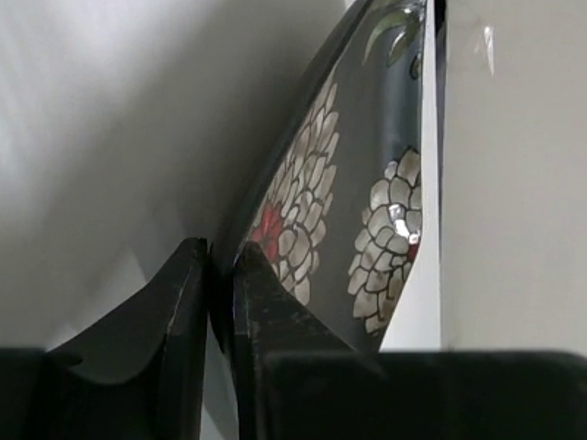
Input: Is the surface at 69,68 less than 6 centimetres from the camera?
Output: no
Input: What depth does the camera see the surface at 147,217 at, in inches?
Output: 6.0 inches
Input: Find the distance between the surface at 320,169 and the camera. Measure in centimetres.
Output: 21.2 centimetres
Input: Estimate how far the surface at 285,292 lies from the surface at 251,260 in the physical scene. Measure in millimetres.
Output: 21 millimetres
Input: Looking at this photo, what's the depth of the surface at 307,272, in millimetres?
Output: 223 millimetres
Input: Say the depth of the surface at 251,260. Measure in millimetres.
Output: 123 millimetres
